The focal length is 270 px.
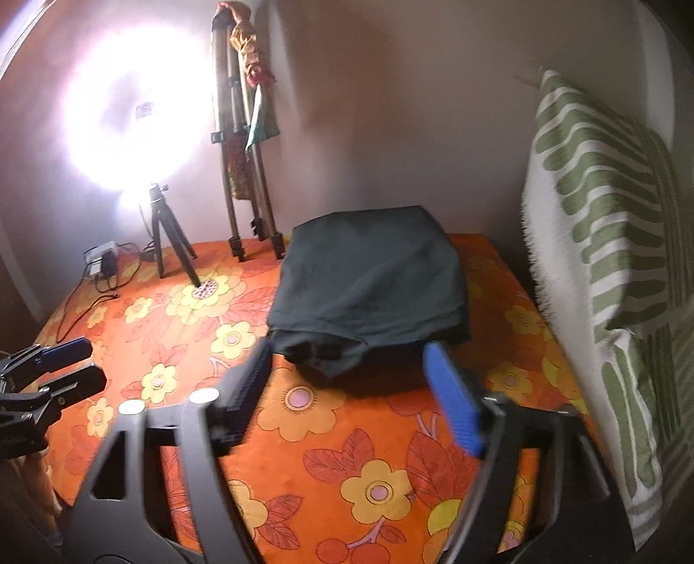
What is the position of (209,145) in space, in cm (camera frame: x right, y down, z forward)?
(-28.2, -25.9, 44.9)

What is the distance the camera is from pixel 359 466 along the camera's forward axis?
0.211m

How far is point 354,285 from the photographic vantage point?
32.4 centimetres

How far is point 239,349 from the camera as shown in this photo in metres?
0.333

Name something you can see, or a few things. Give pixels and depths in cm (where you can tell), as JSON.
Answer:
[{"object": "green-and-white striped pillow", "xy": [607, 226]}, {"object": "orange floral cotton bedsheet", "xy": [330, 438], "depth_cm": 23.6}]

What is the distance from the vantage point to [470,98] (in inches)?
15.30

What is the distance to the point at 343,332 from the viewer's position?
11.08 inches

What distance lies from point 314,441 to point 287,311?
149mm

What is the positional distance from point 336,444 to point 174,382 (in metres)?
0.228

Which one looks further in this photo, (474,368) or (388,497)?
(474,368)

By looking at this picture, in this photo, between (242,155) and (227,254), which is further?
(227,254)

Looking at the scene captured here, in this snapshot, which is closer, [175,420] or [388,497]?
[175,420]

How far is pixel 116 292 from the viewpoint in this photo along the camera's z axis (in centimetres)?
45.0

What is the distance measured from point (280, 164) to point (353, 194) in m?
0.157

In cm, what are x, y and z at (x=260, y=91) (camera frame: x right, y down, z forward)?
(-13.3, -27.7, 32.6)

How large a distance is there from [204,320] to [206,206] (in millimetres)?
291

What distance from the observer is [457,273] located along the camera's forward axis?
0.307 metres

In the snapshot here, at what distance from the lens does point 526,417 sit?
0.061 meters
